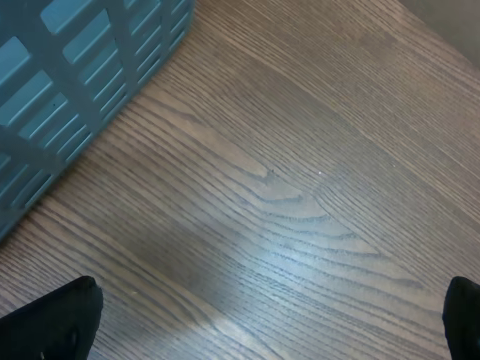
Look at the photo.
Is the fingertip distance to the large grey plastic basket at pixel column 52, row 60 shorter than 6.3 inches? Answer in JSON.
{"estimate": true}

